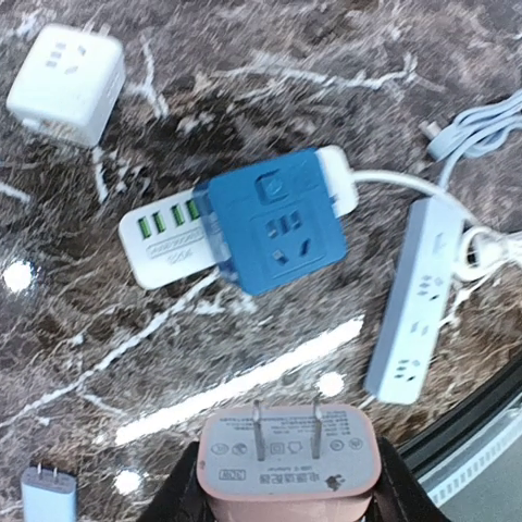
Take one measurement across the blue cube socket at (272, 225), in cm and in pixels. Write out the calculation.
Physical span: about 5.8 cm
Endpoints: (252, 166), (291, 281)
Apparent span = sqrt((291 - 252)^2 + (281 - 166)^2) = 121 px
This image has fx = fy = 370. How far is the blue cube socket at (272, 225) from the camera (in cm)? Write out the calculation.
Distance from the camera = focal length * physical span / apparent span = 370 * 5.8 / 121 = 17.7 cm
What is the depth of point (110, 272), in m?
0.234
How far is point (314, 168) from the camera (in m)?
0.179
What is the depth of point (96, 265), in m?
0.230
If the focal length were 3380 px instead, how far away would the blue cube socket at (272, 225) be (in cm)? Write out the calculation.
Distance from the camera = focal length * physical span / apparent span = 3380 * 5.8 / 121 = 162.0 cm
